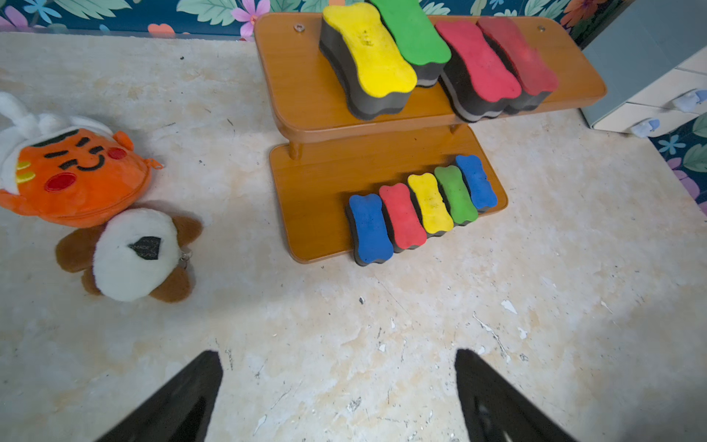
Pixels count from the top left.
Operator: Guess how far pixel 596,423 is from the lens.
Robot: The distance between the camera and pixel 596,423 comes out to 26.3 centimetres.
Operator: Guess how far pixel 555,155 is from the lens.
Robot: The distance between the camera and pixel 555,155 comes out to 40.7 centimetres.
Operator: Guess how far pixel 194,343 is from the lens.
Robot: The distance between the camera and pixel 194,343 comes out to 21.7 centimetres.
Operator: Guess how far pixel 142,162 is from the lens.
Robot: The distance between the camera and pixel 142,162 comes out to 23.7 centimetres.
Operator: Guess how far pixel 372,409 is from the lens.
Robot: The distance between the camera and pixel 372,409 comes out to 22.6 centimetres.
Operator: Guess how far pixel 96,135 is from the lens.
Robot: The distance between the camera and pixel 96,135 comes out to 21.9 centimetres.
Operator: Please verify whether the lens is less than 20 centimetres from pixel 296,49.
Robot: Yes.
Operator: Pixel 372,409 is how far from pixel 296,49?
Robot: Going straight from pixel 296,49 to pixel 372,409 covers 28.1 centimetres.
